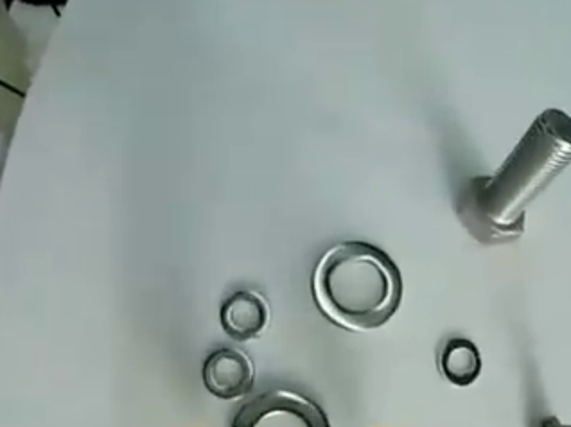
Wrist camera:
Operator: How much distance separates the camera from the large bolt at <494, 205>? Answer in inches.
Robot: 5.3 inches
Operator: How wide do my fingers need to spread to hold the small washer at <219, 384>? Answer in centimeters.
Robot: 1.9 centimeters
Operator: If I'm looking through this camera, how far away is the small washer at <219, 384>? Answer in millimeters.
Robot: 139 millimeters
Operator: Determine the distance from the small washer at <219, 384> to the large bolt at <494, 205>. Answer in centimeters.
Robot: 13.1 centimeters
